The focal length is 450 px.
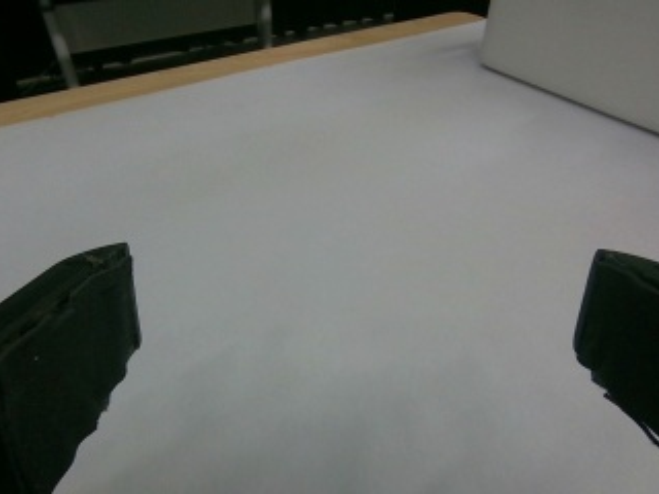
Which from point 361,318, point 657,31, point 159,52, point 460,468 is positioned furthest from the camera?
point 159,52

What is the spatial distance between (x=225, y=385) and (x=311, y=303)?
0.057 m

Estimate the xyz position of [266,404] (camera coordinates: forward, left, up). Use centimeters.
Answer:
(17.5, 2.5, -6.2)

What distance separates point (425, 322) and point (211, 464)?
0.110 m

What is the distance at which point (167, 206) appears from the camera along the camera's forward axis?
264 mm

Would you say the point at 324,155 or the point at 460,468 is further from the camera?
the point at 324,155

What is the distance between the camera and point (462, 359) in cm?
19.6

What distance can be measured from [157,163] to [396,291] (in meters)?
0.186

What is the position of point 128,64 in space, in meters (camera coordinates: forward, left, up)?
(1.963, 0.899, 0.816)

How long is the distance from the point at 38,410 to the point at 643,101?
434 mm

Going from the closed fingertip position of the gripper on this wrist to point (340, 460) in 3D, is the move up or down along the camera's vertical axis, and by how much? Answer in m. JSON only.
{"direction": "down", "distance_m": 0.075}

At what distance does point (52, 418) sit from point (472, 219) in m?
0.245

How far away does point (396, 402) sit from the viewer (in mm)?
179

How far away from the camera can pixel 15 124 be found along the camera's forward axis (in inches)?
13.09

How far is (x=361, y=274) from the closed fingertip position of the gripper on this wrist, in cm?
12.0

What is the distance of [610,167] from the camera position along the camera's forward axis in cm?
32.2

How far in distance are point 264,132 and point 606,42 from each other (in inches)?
10.97

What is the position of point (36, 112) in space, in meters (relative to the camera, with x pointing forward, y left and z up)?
(0.379, 0.256, 0.118)

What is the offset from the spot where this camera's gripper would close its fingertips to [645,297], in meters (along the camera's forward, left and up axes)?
(-0.037, -0.046, -0.006)

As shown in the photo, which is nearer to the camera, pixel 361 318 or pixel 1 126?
pixel 361 318

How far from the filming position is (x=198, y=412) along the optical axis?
171 millimetres

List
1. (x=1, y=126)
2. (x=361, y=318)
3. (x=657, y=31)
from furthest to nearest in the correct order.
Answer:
(x=1, y=126) → (x=657, y=31) → (x=361, y=318)

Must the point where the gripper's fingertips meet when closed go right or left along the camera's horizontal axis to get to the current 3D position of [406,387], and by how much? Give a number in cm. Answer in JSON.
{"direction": "right", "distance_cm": 2.5}

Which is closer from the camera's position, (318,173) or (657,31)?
(318,173)

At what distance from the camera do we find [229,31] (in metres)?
2.078

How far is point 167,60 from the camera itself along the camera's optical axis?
79.90 inches

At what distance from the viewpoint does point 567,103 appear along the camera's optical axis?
400 mm
